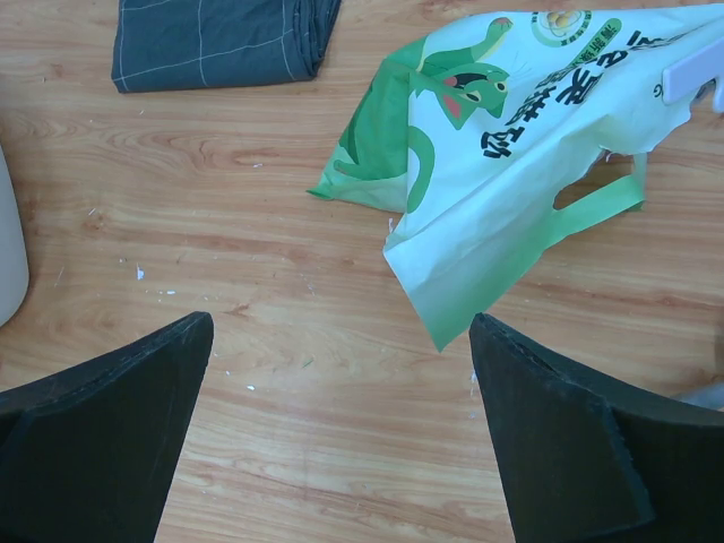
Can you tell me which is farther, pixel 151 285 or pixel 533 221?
pixel 151 285

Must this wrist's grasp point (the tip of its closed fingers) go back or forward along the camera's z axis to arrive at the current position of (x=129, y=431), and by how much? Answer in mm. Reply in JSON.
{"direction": "back", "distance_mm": 50}

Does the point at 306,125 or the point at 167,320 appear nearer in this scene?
the point at 167,320

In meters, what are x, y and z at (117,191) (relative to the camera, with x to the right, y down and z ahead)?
(-0.258, -0.082, 0.467)

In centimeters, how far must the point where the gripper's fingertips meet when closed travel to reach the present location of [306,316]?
25.0

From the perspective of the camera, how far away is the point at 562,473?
0.085 meters

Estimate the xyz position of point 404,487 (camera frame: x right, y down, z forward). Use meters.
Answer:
(0.036, 0.172, 0.344)

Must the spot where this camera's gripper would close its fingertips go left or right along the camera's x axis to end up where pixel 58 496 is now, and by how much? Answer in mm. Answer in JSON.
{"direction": "left", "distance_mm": 46}

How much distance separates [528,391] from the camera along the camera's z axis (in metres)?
0.102

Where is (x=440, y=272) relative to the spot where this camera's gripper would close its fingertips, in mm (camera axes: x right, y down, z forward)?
(47, -18, 71)

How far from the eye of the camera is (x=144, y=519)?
10.6 centimetres

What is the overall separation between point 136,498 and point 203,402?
0.307 m

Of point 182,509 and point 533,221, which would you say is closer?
point 533,221

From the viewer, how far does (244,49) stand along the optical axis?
45.9 cm

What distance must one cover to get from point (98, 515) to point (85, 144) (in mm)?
515

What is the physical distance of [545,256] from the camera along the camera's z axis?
0.374 m

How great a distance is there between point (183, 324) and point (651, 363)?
0.352 metres

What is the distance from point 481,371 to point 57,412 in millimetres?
113

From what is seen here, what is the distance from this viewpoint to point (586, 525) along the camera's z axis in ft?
0.258

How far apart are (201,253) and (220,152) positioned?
0.365 feet

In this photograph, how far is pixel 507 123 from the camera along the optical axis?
0.908 feet

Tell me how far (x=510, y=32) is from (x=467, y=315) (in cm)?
21.5

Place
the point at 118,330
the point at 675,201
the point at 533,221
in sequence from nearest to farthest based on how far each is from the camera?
1. the point at 533,221
2. the point at 675,201
3. the point at 118,330

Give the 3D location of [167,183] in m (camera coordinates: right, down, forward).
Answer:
(-0.200, -0.089, 0.459)

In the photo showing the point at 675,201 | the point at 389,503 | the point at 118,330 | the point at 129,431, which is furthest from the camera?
the point at 118,330

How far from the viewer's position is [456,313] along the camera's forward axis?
238 mm

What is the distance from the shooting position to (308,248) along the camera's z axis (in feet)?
1.353
